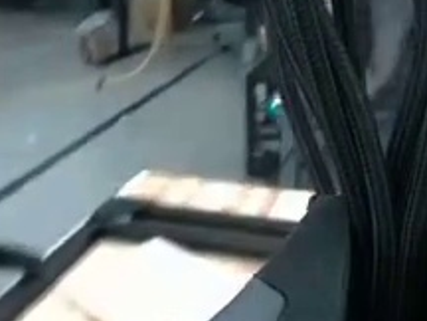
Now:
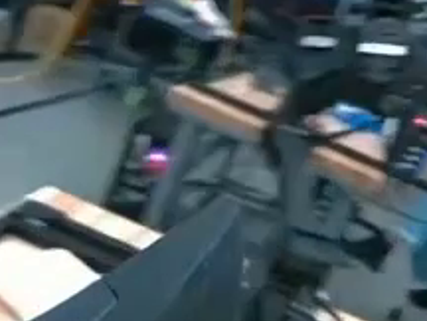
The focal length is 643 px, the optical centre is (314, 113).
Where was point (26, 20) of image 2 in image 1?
[130, 13]
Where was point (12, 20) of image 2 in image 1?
[118, 18]
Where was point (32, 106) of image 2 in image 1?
[159, 91]
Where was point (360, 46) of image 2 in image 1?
moved
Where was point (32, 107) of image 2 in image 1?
[160, 93]
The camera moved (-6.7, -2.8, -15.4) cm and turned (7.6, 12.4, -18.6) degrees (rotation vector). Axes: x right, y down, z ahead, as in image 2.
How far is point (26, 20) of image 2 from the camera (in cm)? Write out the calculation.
In image 1: (130, 13)
Lens distortion: small
Without the rotation = (130, 13) rotated by (-7.6, -12.4, 18.6) degrees = (6, 13)
Disparity in x = 6 - 26 = -20 px
Pixels from centre = 6 - 314 = -308 px
Depth = (focal length * move right - pixels from centre * move ahead) / disparity = (643 * (-6.7) - (-308) * (-15.4)) / (-20) = (-4308.1 - 4743.2) / (-20) = -9051.3 / (-20) = 452.6 cm
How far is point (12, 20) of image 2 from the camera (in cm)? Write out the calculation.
In image 1: (118, 18)
Lens distortion: small
Without the rotation = (118, 18) rotated by (-7.6, -12.4, 18.6) degrees = (-9, 13)
Disparity in x = -9 - 12 = -21 px
Pixels from centre = -9 - 314 = -323 px
Depth = (focal length * move right - pixels from centre * move ahead) / disparity = (643 * (-6.7) - (-323) * (-15.4)) / (-21) = (-4308.1 - 4974.2) / (-21) = -9282.3 / (-21) = 442.0 cm
